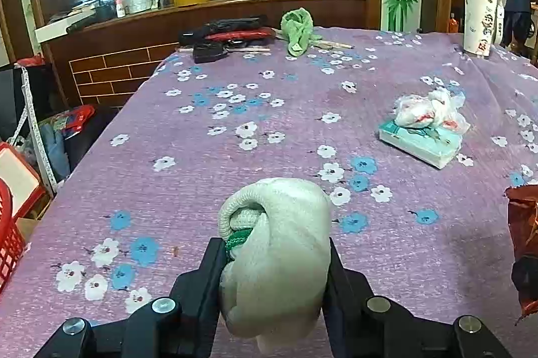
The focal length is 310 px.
* **nearer of the off-white rag near x=274, y=277 and the green cloth near x=296, y=22:** off-white rag
* **the off-white rag near x=274, y=277 aperture needed (cm):** 3.2
